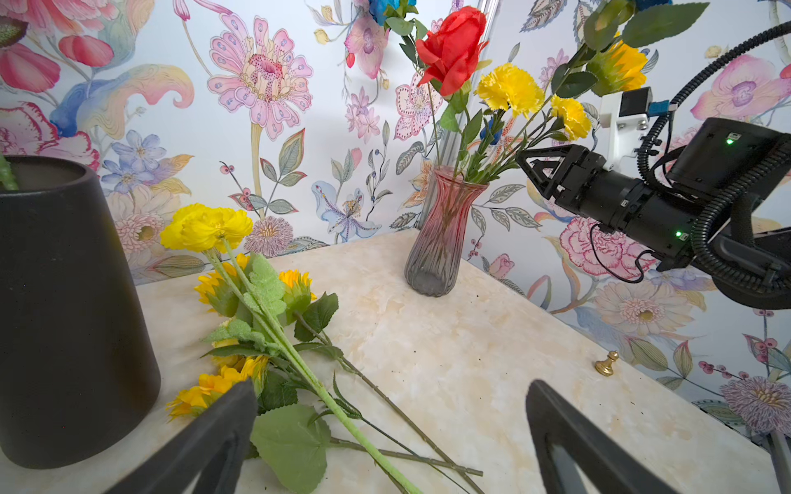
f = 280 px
Operator: Still short of the vase at (435, 256) after the jaws advance 200 millimetres straight ahead?
Robot: yes
